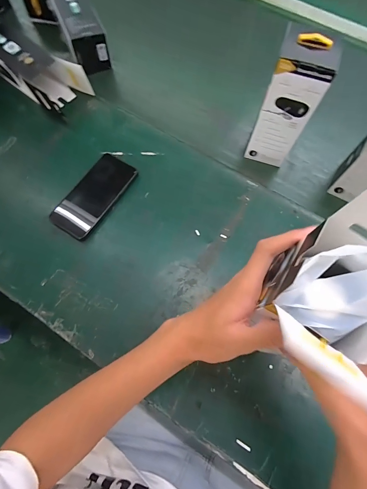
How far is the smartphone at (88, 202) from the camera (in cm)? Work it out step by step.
Edge pixels: (124, 162), (64, 231)
Real span across the line of sight ≈ 16.2 cm
Span in the image = sqrt((124 - 64)^2 + (231 - 162)^2) = 91 px
Focal length ≈ 270 px
Distance from the camera = focal length * real span / span in the image = 270 * 16.2 / 91 = 48.1 cm
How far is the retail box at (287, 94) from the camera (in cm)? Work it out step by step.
Edge pixels: (317, 32), (272, 166)
Real span across the line of sight ≈ 22.7 cm
Span in the image = sqrt((317 - 272)^2 + (166 - 32)^2) = 141 px
Distance from the camera = focal length * real span / span in the image = 270 * 22.7 / 141 = 43.5 cm
